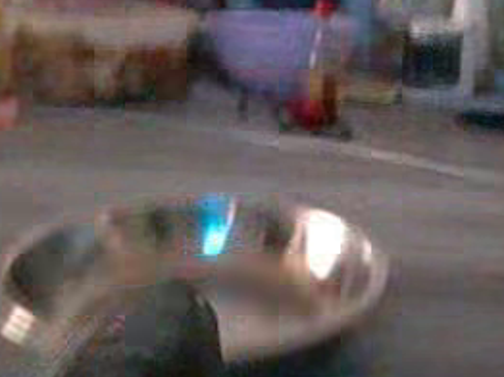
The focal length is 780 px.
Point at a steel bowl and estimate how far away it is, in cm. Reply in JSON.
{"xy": [291, 276], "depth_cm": 30.3}
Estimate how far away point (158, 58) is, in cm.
59.7
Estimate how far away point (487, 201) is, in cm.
43.6
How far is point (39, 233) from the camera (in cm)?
28.6
